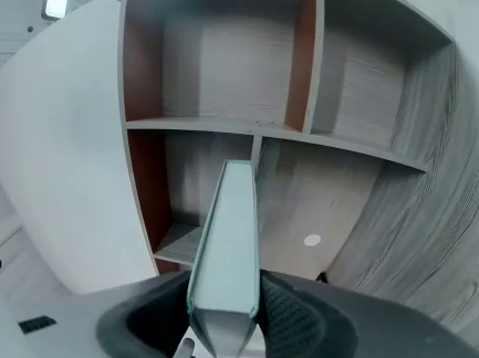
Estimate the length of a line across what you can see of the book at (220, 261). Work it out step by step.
True size ≈ 3.8 cm
Edge pixels: (195, 261), (258, 261)
Size in pixels = 258 - 195 = 63 px
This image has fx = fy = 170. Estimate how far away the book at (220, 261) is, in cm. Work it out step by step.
Depth = focal length · true size / size in pixels = 170 · 3.8 / 63 = 10.3 cm
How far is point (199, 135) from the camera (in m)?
0.36
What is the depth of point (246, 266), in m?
0.09
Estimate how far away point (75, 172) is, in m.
0.45
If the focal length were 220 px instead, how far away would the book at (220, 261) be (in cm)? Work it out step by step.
Depth = focal length · true size / size in pixels = 220 · 3.8 / 63 = 13.3 cm
